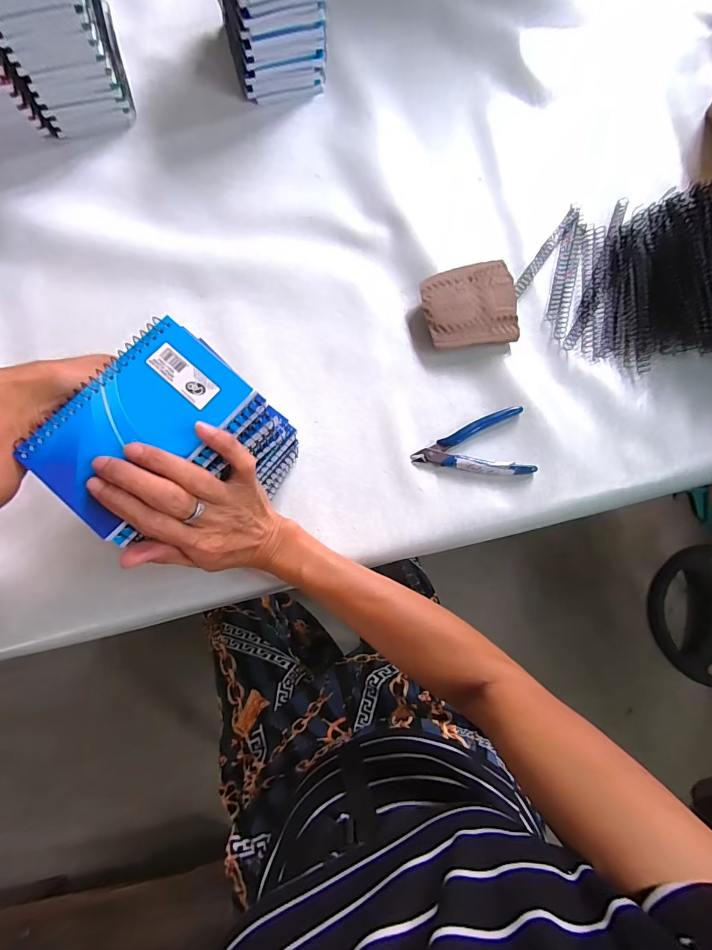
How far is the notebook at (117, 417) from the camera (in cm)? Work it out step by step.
Edges: (211, 349), (66, 507)
Real size across the view: about 13.5 cm
Size in pixels = sqrt((211 - 66)^2 + (507 - 349)^2) = 214 px
Focal length: about 400 px
Distance = focal length * real size / size in pixels = 400 * 13.5 / 214 = 25.2 cm
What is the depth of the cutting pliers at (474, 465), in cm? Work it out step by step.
Edges: (411, 455), (537, 469)
Real size across the view: about 12.6 cm
Size in pixels = sqrt((537 - 411)^2 + (469 - 455)^2) = 127 px
Distance = focal length * real size / size in pixels = 400 * 12.6 / 127 = 39.7 cm
